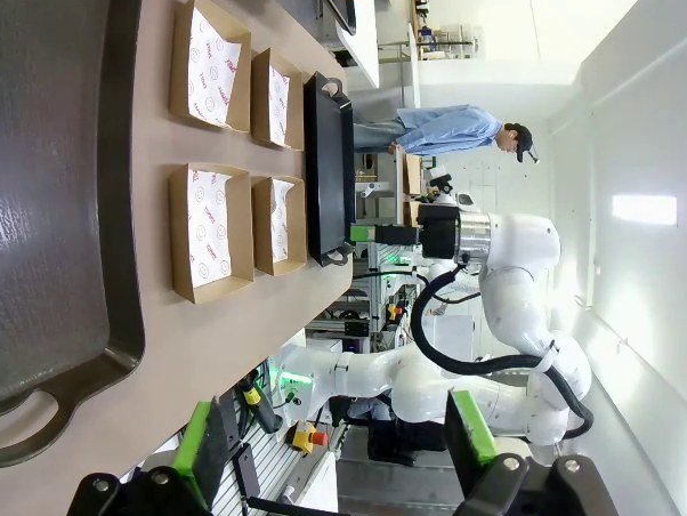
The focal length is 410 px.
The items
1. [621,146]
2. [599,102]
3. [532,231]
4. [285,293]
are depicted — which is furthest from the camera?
[599,102]

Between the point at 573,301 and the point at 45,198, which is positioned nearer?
the point at 45,198

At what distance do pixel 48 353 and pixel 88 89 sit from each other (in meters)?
0.21

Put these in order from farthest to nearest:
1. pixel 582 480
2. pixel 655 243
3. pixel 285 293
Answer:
pixel 655 243
pixel 285 293
pixel 582 480

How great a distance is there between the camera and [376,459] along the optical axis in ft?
11.05

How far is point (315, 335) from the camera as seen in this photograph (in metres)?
2.61

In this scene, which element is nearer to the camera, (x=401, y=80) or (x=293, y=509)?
(x=293, y=509)

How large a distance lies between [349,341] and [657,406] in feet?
7.60

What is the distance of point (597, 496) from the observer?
73 mm

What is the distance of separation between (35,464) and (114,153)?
25.6 cm

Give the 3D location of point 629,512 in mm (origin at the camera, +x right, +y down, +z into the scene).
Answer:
(2229, 1962, 2208)

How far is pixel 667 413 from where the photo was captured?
207.9cm

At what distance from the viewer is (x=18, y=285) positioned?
0.737ft

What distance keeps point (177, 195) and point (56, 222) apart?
151 mm

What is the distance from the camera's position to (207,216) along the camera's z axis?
1.534ft

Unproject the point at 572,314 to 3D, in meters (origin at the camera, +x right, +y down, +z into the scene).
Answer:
(2.510, 0.607, 4.032)

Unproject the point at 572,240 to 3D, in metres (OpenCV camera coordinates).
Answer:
(2.552, -0.212, 4.134)

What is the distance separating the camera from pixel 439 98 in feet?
14.88

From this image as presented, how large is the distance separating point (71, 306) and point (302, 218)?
522 millimetres

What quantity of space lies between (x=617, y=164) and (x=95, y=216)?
12.806 feet

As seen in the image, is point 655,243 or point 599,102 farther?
point 599,102

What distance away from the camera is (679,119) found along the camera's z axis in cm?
203.8

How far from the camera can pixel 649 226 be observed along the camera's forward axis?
2558mm
